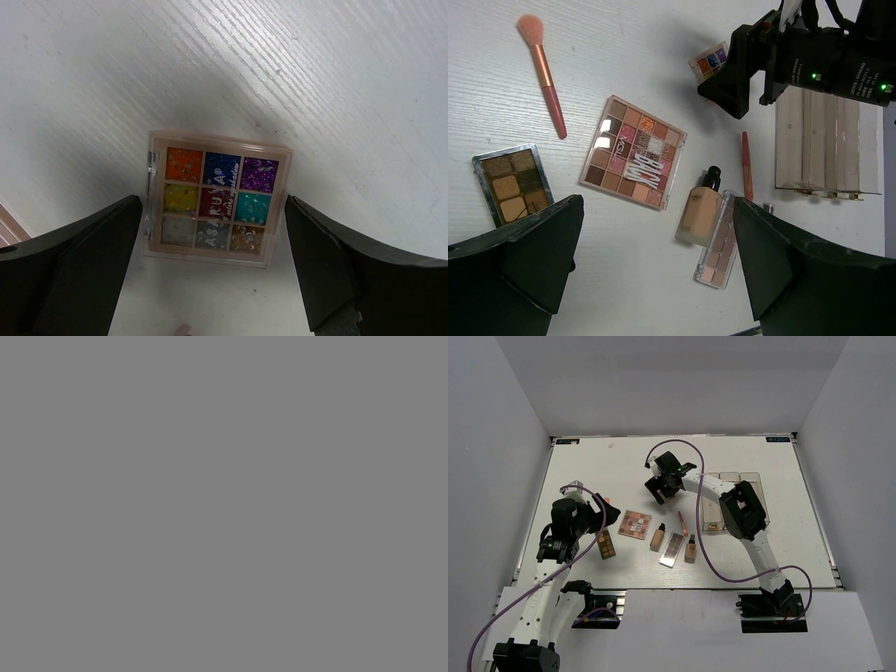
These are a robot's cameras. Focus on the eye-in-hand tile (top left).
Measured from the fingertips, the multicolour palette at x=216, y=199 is 0.3 cm away.
